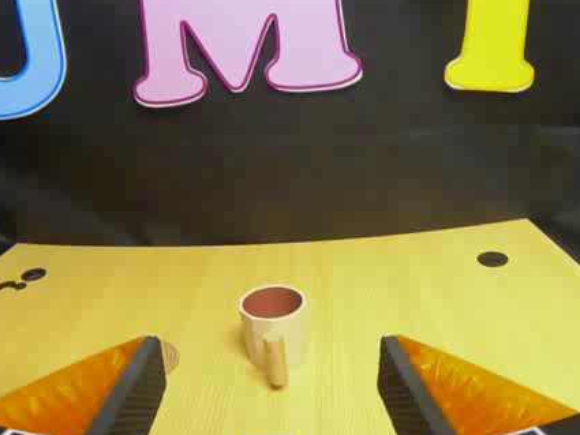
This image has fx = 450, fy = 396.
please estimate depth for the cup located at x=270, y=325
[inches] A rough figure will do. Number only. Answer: 19
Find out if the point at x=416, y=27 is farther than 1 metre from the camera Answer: No
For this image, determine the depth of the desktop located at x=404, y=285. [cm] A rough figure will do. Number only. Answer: 66
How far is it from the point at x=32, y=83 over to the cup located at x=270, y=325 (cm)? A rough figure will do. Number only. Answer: 58
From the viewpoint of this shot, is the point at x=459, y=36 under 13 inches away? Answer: No
